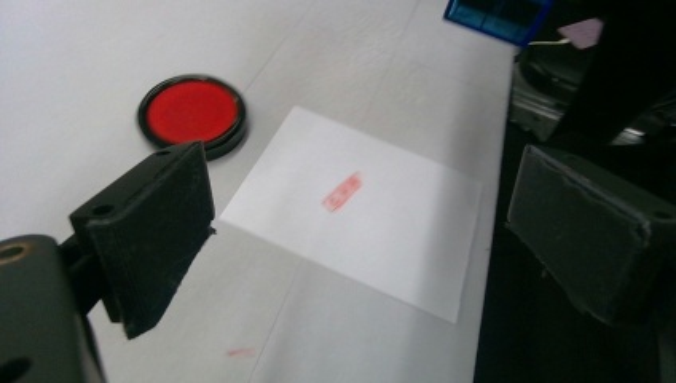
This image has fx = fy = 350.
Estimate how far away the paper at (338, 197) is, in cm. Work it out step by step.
Actual span: about 14.9 cm
Edges: (259, 163), (470, 253)
Span in the image = sqrt((470 - 259)^2 + (253 - 163)^2) = 229 px
Depth = focal length * actual span / span in the image = 350 * 14.9 / 229 = 22.8 cm
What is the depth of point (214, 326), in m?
0.176
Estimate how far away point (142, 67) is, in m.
0.257
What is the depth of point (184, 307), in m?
0.179
